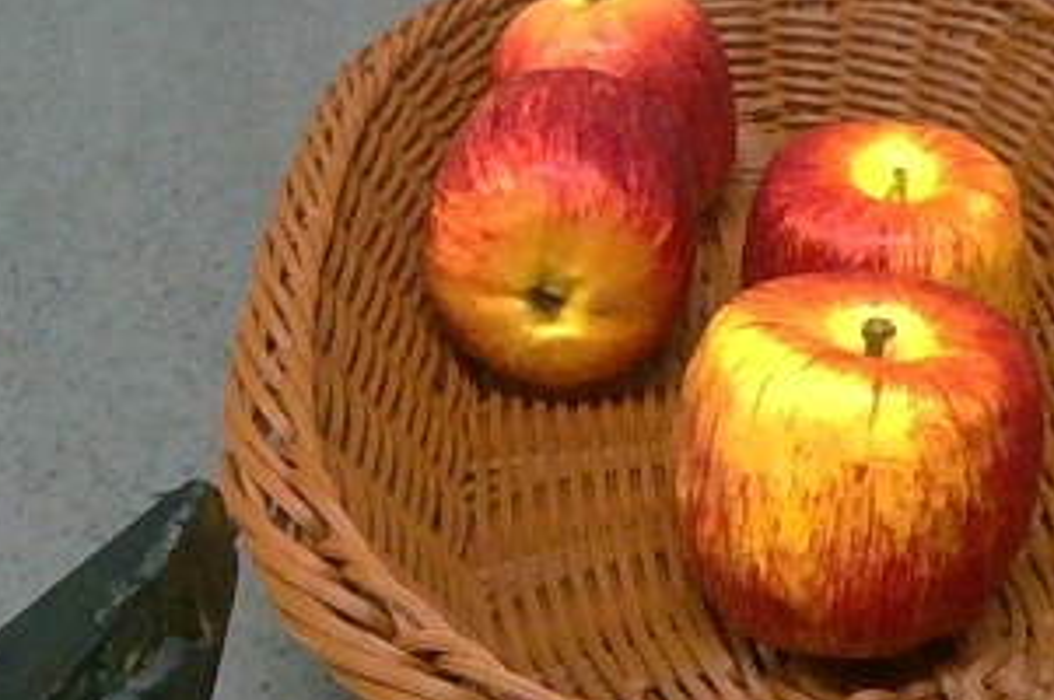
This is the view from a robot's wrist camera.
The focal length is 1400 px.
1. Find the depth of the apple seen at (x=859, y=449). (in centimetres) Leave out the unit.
22.8
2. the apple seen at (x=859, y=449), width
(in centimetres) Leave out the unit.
6.3
